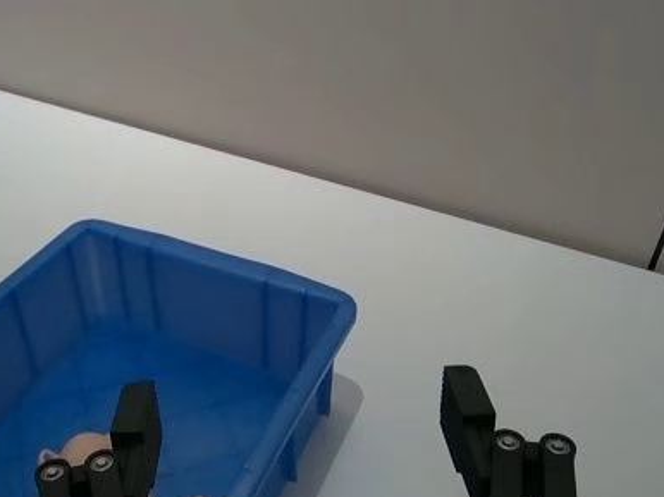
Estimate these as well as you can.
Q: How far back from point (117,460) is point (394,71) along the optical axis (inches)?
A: 14.2 in
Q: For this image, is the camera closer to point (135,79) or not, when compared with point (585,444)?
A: No
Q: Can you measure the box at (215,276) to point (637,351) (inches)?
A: 10.5 in
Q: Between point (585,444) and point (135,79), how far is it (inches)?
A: 18.8 in
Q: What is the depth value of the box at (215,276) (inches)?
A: 14.6 in
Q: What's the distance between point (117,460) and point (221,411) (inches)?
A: 9.1 in
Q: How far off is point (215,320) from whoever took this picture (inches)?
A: 15.3 in
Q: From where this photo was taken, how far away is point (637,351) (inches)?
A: 17.2 in
